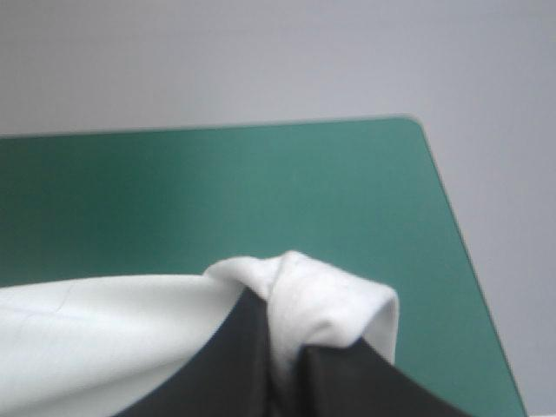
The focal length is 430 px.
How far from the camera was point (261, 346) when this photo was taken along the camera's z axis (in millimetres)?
84

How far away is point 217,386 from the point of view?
67 millimetres

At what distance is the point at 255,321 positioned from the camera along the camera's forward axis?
0.297 feet

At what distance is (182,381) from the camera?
7.0 centimetres

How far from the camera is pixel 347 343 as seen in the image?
82 mm

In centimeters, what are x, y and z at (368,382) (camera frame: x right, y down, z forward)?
(1.4, 3.1, 6.8)

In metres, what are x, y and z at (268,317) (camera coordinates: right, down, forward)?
(-0.002, 0.028, 0.094)

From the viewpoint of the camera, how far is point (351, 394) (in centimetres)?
6.4

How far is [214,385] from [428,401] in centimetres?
3.2

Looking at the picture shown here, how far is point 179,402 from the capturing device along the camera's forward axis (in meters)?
0.062

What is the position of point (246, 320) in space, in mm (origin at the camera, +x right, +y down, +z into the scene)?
(-7, 28, 91)

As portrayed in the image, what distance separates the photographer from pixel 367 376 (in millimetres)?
71

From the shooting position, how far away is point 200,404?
62mm
